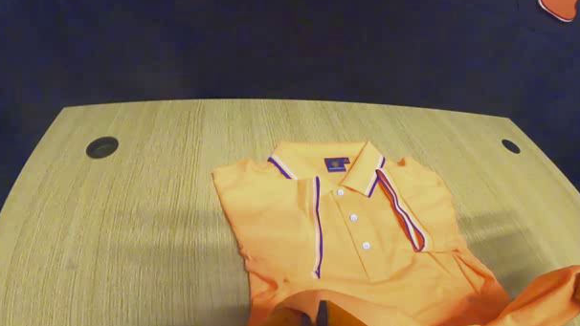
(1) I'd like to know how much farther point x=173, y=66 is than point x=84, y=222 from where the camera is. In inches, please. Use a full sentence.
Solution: Relative to the camera, point x=173, y=66 is deeper than point x=84, y=222 by 7.3 inches.
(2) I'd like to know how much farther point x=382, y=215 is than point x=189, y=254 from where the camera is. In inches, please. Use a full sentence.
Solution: Relative to the camera, point x=382, y=215 is deeper than point x=189, y=254 by 2.7 inches.
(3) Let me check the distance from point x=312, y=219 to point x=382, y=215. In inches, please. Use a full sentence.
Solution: Measured in 3D, the distance from point x=312, y=219 to point x=382, y=215 is 3.9 inches.
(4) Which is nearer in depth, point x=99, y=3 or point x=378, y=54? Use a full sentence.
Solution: When point x=99, y=3 and point x=378, y=54 are compared by distance to the camera, the closer is point x=99, y=3.
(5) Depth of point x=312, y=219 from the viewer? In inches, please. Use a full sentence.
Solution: Point x=312, y=219 has a depth from the camera of 14.7 inches.
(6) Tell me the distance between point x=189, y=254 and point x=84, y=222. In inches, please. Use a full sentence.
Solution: A straight line from point x=189, y=254 to point x=84, y=222 would be 6.5 inches long.
